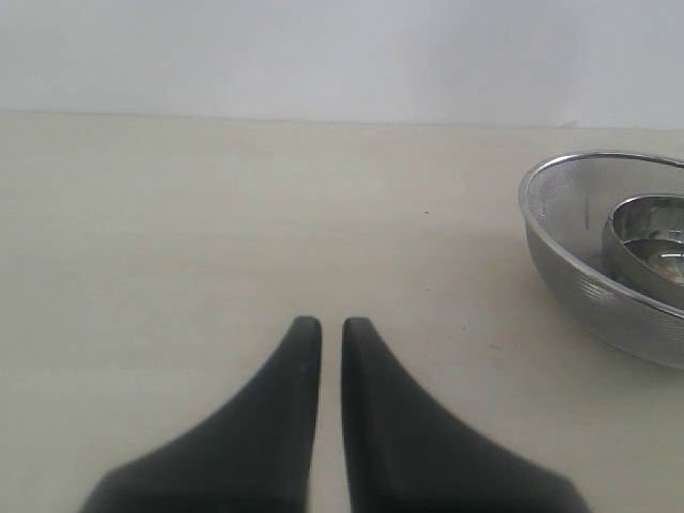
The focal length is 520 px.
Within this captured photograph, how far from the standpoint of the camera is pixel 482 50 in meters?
0.64

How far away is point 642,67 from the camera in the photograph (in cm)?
65.1

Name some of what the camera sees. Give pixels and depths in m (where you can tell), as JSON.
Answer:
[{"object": "smaller steel bowl", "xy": [651, 241], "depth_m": 0.405}, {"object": "steel mesh bowl", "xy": [565, 257]}]

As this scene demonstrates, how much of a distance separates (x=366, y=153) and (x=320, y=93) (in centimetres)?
11.6

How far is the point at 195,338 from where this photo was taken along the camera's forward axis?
0.35 m

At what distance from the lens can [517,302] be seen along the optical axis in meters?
0.39

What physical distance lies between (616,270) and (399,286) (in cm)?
14.7

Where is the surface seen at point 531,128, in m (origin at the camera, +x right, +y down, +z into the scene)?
(0.247, -0.134, 0.683)

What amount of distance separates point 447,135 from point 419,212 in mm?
197

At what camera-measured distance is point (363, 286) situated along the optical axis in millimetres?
402

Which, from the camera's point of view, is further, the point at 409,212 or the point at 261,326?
the point at 409,212

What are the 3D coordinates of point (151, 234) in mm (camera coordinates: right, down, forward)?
(-161, 1, 451)

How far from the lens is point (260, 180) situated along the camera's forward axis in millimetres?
540

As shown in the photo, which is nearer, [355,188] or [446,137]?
[355,188]

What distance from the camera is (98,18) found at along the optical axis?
611 millimetres

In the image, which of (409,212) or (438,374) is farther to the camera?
(409,212)

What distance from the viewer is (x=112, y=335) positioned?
1.154 ft

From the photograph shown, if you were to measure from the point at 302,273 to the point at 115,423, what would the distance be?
0.554 ft
